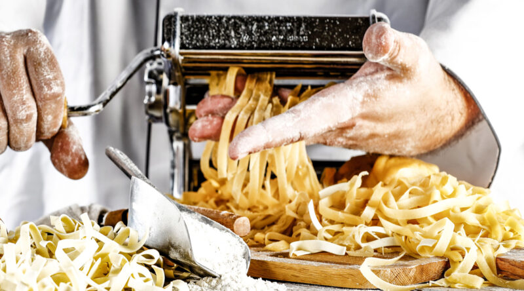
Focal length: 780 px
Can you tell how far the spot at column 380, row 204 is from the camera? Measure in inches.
22.2 in
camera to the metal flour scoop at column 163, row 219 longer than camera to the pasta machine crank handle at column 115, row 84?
no
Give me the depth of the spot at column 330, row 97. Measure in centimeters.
59.0 cm
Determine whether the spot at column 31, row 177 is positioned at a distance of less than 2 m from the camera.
yes
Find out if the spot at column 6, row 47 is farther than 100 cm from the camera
no
